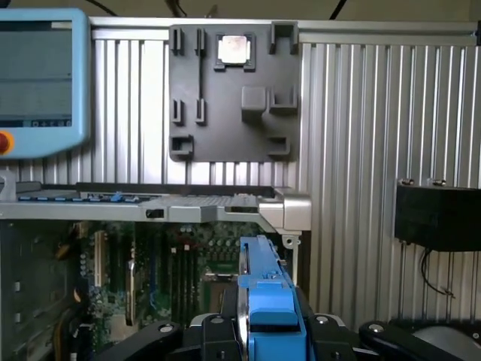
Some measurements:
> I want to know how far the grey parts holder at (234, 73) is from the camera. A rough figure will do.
18 in
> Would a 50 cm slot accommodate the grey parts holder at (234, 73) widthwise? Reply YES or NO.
YES
